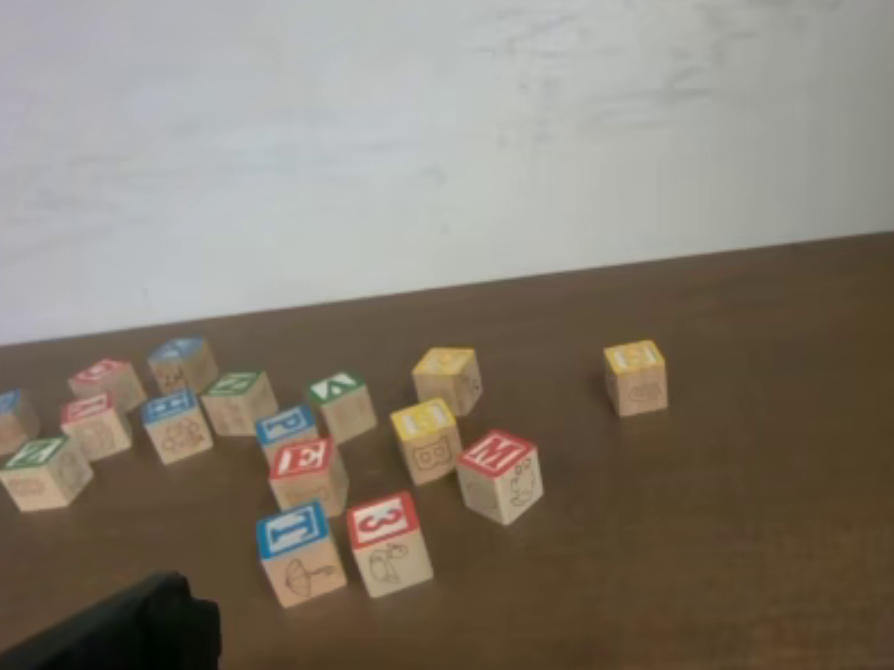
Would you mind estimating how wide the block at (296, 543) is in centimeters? approximately 3.1 cm
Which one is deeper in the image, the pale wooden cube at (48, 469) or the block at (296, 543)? the pale wooden cube
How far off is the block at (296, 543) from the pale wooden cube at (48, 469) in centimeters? approximately 19.6 cm
